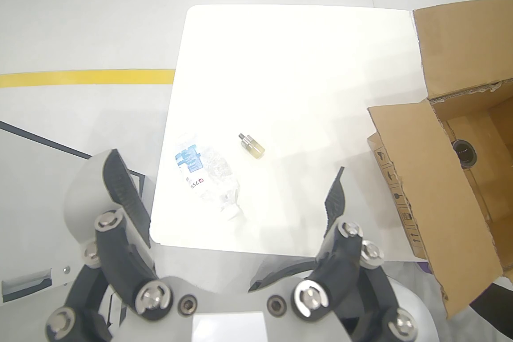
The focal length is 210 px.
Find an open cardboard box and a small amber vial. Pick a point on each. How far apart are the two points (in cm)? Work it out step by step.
Open cardboard box: pixel (451, 174), depth ≈ 24.3 cm
Small amber vial: pixel (252, 146), depth ≈ 42.6 cm
Difference in the image plane ≈ 23.5 cm
Depth difference = 42.6 - 24.3 = 18.3 cm
Total distance = √(difference in the image plane² + depth difference²) = √(23.5² + 18.3²) = 29.8 cm
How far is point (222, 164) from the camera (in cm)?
40.7
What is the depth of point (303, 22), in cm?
51.7
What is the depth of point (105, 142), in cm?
112.5
